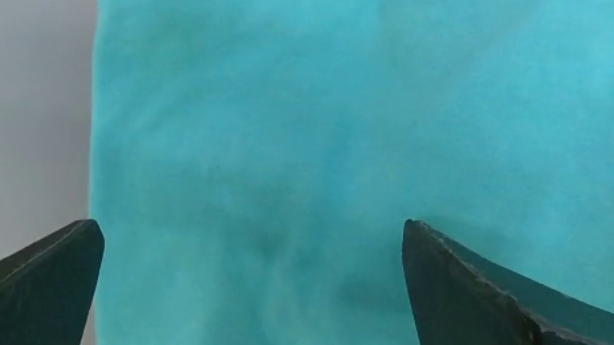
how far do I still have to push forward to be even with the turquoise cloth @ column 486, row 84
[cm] 6.4 cm more.
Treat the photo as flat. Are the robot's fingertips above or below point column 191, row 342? In the photo, the robot's fingertips are above point column 191, row 342.
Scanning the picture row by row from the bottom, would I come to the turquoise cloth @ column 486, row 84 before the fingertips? No.
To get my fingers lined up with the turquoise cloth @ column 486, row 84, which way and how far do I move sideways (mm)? About 87 mm to the right, I think.
